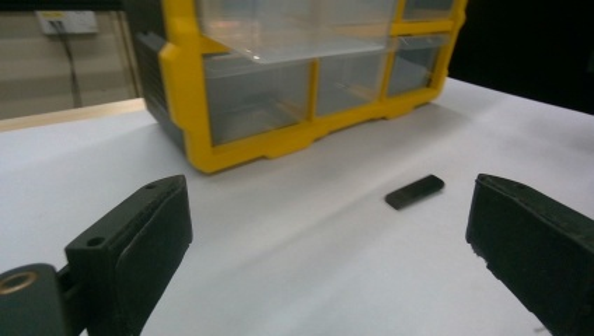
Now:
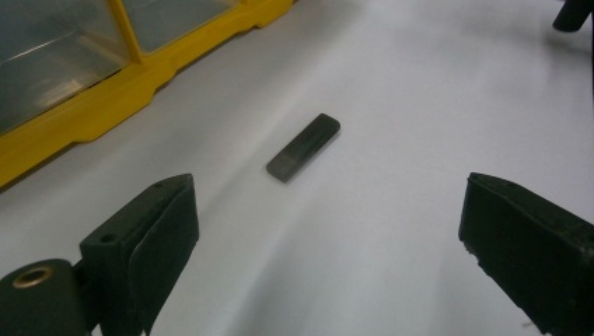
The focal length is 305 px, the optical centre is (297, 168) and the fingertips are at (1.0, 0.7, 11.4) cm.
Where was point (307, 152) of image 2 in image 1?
[417, 194]
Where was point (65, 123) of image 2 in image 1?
[261, 143]
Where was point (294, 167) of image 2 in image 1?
[407, 200]
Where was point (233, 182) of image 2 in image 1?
[359, 201]
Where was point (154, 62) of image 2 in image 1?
[318, 123]
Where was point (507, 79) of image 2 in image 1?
out of view
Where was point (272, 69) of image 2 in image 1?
[393, 144]
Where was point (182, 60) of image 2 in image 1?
[334, 126]
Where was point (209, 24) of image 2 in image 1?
[356, 109]
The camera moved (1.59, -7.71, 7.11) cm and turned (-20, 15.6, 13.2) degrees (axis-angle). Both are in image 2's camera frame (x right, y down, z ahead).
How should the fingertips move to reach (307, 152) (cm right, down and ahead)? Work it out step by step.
Match in image 1: (417, 194)
Lens distortion: small
Without the rotation = (417, 194) rotated by (20, -15.6, -13.2) degrees = (322, 69)
Disparity in y = 69 - 152 = -83 px
Pixels from centre = 69 - 168 = -99 px
Depth = (focal length × move down - pixels from centre × move ahead) / disparity = (305 × (-7.71) - (-99) × 7.11) / (-83) = (-2351.55 - (-703.89)) / (-83) = -1647.66 / (-83) = 19.9 cm
Right of the camera = (x - centre x) × depth / focal length = (307 - 297) × 19.9 / 305 = 0.7 cm
Down from the camera = (y - centre y) × depth / focal length = (152 - 168) × 19.9 / 305 = -1.0 cm
From the fingertips = (right, down, depth) - fingertips = (0.7, -1.0, 19.9) - (1.0, 0.7, 11.4) = (-0.3, -1.7, 8.5) cm
Between the fingers? no
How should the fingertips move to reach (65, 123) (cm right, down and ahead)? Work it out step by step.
Match in image 1: (261, 143)
Lens distortion: small
Without the rotation = (261, 143) rotated by (20, -15.6, -13.2) degrees = (144, 43)
Disparity in y = 43 - 123 = -80 px
Pixels from centre = 43 - 168 = -125 px
Depth = (focal length × move down - pixels from centre × move ahead) / disparity = (305 × (-7.71) - (-125) × 7.11) / (-80) = (-2351.55 - (-888.75)) / (-80) = -1462.8 / (-80) = 18.3 cm
Right of the camera ≈ -14.1 cm
Down from the camera ≈ -2.7 cm
From the fingertips = (right, down, depth) - fingertips = (-14.1, -2.7, 18.3) - (1.0, 0.7, 11.4) = (-15.1, -3.4, 6.9) cm
Between the fingers? no
